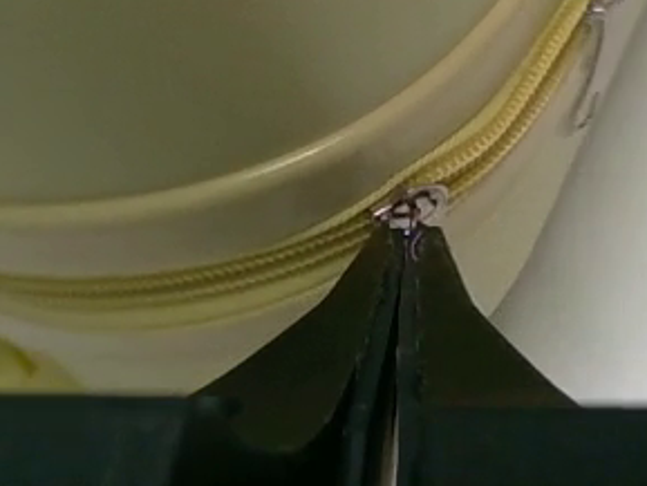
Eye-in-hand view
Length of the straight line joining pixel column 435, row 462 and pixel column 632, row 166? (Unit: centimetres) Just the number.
27.6
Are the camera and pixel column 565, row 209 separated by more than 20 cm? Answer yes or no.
yes
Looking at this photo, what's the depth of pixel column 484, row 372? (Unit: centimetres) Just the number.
8.6
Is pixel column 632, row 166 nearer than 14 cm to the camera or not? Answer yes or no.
no
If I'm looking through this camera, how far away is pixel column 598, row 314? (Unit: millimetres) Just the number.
261
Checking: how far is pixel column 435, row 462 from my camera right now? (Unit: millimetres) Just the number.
33
